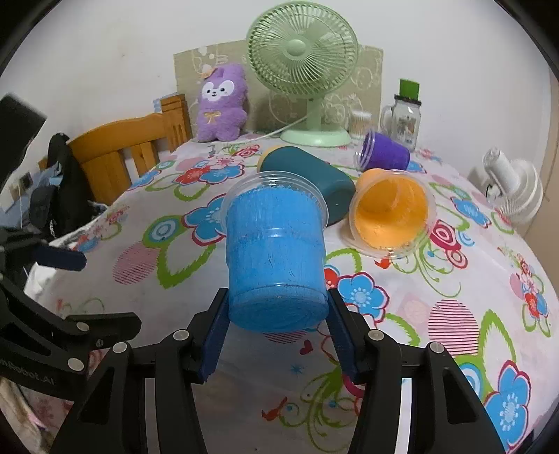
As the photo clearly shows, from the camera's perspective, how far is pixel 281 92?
1.186ft

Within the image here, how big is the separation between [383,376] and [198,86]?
2.301ft

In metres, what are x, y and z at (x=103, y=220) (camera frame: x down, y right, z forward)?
(-0.028, -0.262, 0.243)

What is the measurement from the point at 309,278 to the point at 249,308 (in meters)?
0.031

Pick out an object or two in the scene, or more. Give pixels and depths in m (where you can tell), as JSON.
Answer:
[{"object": "glass jar", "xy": [403, 120]}, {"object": "purple plush toy", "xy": [222, 102], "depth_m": 0.436}, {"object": "white fan", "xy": [514, 188]}, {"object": "teal cup", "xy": [310, 177]}, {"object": "purple cup", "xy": [384, 152], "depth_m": 0.282}, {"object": "green fan", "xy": [307, 91], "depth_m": 0.342}]

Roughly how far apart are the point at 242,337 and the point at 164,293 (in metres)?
0.078

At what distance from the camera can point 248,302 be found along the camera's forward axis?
0.299 feet

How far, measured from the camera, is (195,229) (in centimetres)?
21.7

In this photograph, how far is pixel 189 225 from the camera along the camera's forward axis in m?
0.223

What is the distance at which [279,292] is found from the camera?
9.0 centimetres

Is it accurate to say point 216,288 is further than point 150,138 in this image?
No

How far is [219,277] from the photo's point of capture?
0.552 feet

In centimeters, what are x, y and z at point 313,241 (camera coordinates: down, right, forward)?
(0.2, 1.9, 11.3)

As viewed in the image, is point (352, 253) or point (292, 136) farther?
point (292, 136)

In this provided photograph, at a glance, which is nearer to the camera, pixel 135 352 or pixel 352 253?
pixel 135 352

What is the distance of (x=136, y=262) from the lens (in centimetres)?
18.1

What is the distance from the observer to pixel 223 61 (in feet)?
1.420

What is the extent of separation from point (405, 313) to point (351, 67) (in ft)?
1.332
